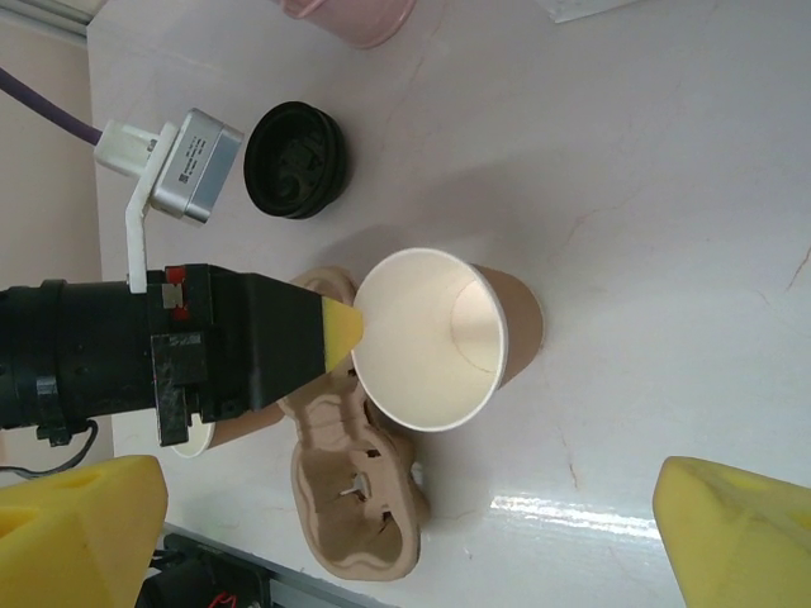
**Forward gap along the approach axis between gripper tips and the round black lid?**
14.0in

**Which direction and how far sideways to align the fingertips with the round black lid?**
3.7in to the left

